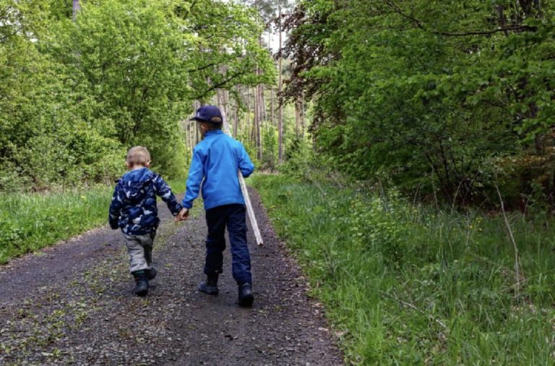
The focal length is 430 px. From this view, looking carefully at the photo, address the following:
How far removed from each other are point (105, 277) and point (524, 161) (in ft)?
27.2

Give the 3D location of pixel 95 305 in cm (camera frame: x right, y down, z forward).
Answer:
(-181, 122, 423)

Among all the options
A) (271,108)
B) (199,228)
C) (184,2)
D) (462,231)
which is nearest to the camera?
(462,231)

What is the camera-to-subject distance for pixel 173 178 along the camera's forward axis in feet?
88.6

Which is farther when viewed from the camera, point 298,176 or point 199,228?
point 298,176

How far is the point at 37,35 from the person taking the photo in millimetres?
16328

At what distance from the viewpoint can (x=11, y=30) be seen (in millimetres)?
15148

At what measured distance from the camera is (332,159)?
10594 millimetres

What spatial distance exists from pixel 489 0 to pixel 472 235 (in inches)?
118

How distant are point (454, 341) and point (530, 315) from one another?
0.79 meters

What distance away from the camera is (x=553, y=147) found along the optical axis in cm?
844

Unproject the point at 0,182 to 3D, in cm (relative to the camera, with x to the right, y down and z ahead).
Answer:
(-671, -1, 1030)

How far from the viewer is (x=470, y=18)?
7.94 metres

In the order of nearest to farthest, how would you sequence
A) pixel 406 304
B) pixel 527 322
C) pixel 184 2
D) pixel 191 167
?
pixel 527 322 < pixel 406 304 < pixel 191 167 < pixel 184 2

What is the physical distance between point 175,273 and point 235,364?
2.73m

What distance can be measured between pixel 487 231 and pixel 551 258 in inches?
66.1

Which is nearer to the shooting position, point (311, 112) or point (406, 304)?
point (406, 304)

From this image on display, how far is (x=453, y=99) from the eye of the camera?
6.97 metres

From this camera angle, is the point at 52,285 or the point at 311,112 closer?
the point at 52,285

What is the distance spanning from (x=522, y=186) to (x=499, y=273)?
6109 mm

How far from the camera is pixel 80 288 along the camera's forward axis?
479 cm

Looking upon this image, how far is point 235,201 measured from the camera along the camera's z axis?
14.9ft

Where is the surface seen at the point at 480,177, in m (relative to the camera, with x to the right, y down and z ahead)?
(3.90, -0.10, 8.20)
